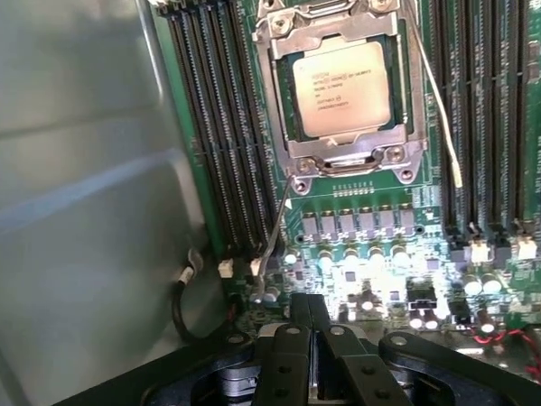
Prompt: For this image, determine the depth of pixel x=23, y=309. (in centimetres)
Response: That's 10.9 cm.

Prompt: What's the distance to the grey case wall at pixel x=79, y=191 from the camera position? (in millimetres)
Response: Somewhere near 134 mm.

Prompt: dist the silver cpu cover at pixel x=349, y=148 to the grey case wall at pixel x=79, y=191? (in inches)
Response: Close to 4.8 in.

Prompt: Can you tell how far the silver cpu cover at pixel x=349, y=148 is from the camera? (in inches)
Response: Its depth is about 7.0 in.

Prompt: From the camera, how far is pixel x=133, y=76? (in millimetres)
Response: Approximately 171 mm.

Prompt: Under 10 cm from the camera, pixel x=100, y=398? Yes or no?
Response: yes

